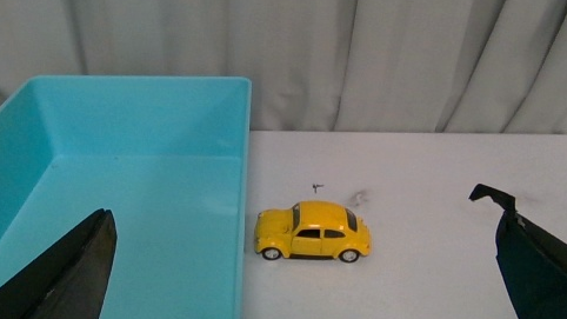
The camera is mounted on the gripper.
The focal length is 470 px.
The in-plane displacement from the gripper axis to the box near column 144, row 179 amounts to 129 millimetres to the left and 251 millimetres down.
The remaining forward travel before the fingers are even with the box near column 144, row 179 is 334 millimetres.
